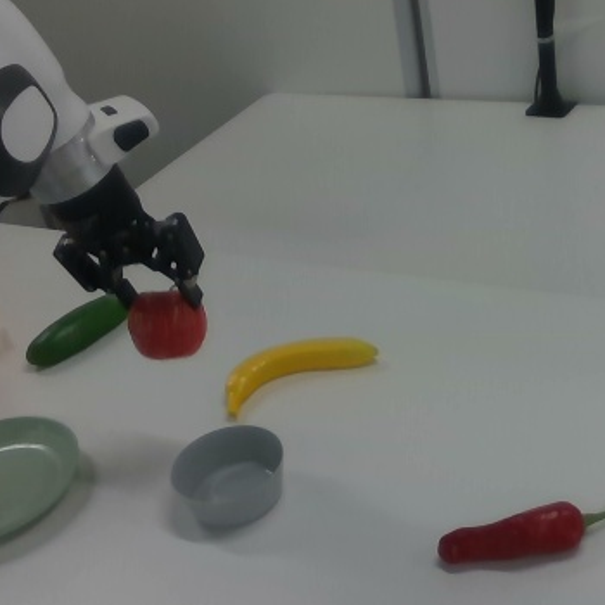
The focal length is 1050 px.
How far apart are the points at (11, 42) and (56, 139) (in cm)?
8.8
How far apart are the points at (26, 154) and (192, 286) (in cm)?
25.7
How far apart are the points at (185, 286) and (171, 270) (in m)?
0.027
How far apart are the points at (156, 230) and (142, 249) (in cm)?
2.5
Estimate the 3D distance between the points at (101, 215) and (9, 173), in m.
0.148
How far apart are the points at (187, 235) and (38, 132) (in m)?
0.203
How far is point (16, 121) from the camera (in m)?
0.818
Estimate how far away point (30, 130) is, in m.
0.831
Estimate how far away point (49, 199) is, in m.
0.937
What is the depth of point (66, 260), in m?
1.037
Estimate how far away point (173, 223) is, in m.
0.993
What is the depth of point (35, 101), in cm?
84.0
